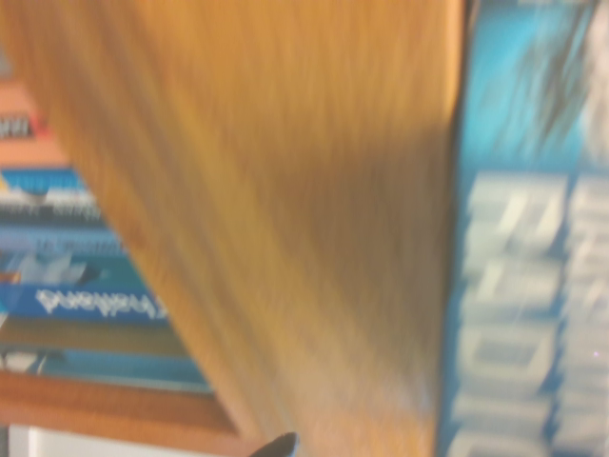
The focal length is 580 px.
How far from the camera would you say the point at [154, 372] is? ~35.6 centimetres
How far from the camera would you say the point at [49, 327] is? ~38.7 centimetres
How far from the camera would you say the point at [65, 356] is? ~37.7 centimetres
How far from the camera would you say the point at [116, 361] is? ~36.6 centimetres
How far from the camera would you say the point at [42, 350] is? ~38.4 centimetres
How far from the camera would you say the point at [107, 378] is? ~36.5 centimetres
